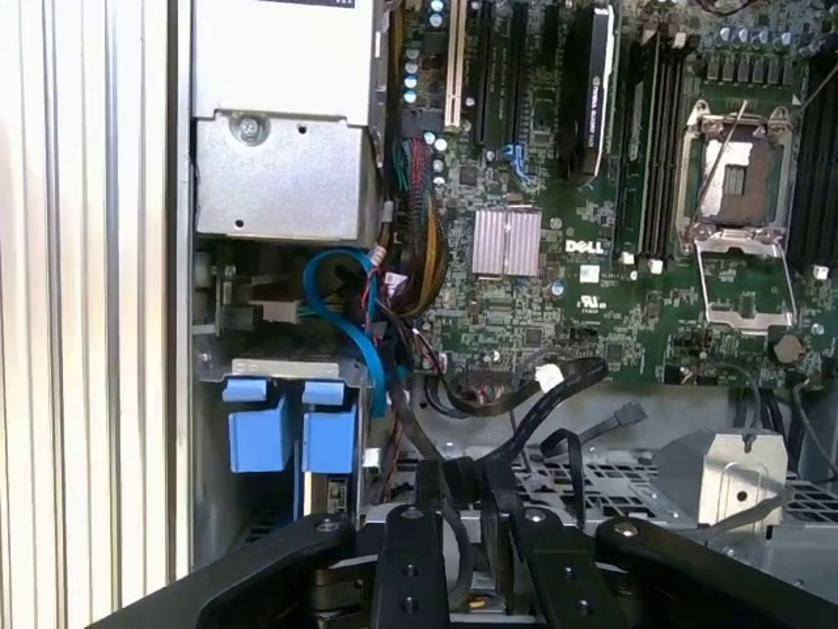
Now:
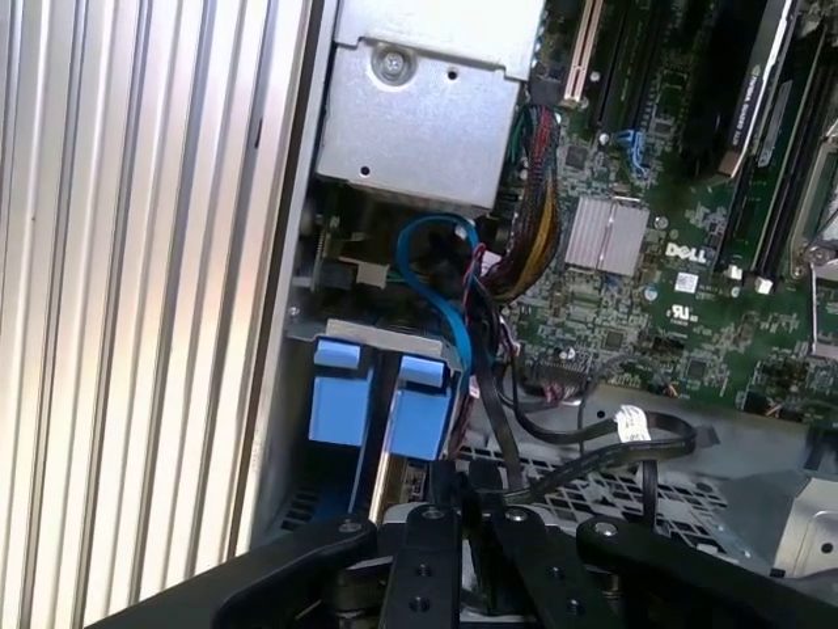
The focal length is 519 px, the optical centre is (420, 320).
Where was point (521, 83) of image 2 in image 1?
[364, 128]
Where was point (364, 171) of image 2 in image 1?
[238, 223]
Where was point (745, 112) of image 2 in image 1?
[594, 117]
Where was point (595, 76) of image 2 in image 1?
[470, 102]
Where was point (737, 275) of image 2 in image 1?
[630, 260]
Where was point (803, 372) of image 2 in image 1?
[707, 339]
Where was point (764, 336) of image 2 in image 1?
[669, 311]
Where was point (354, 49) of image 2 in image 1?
[212, 120]
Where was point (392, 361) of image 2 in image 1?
[299, 388]
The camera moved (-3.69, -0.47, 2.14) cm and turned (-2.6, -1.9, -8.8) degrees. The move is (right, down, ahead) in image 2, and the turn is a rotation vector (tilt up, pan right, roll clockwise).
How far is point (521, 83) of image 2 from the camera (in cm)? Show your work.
Same point in image 1: (364, 128)
Lens distortion: small
Corrected for the turn = (364, 128) rotated by (2.6, 1.9, 8.8) degrees = (413, 96)
Shift in x = 413 - 521 = -108 px
Pixels from centre = 413 - 420 = -7 px
Depth = (focal length * move right - pixels from centre * move ahead) / shift = (519 * (-3.69) - (-7) * 2.14) / (-108) = (-1915.11 - (-14.98)) / (-108) = -1900.13 / (-108) = 17.6 cm
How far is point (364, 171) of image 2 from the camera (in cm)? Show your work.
Same point in image 1: (238, 223)
Lens distortion: small
Corrected for the turn = (238, 223) rotated by (2.6, 1.9, 8.8) degrees = (274, 174)
Shift in x = 274 - 364 = -90 px
Pixels from centre = 274 - 420 = -146 px
Depth = (focal length * move right - pixels from centre * move ahead) / shift = (519 * (-3.69) - (-146) * 2.14) / (-90) = (-1915.11 - (-312.44)) / (-90) = -1602.67 / (-90) = 17.8 cm
